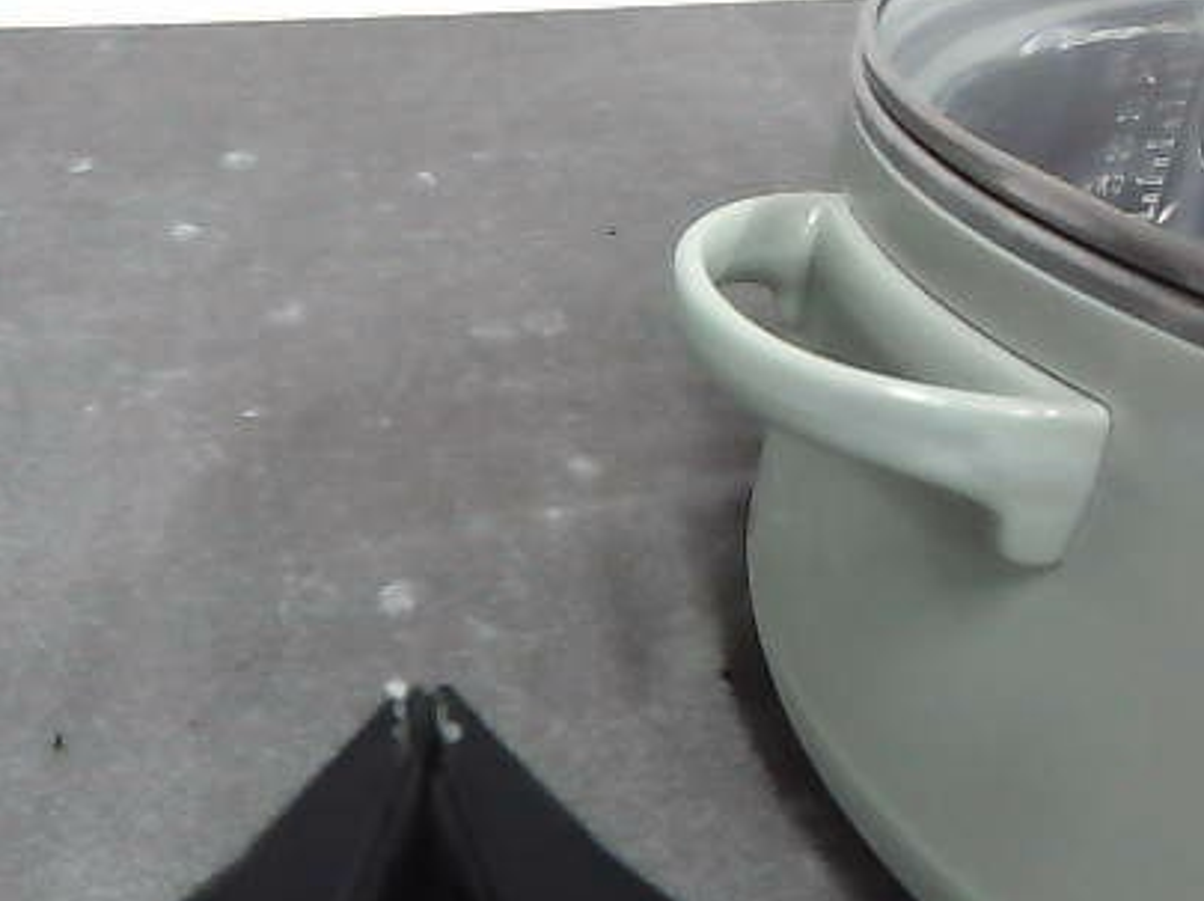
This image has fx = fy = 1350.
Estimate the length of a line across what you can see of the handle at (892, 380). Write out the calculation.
Physical size ~ 7.2 cm
Opposite edges: (696, 223), (1074, 527)
Apparent size = sqrt((1074 - 696)**2 + (527 - 223)**2) = 485 px
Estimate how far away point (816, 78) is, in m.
0.622
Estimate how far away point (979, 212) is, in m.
0.184
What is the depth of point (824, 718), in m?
0.237
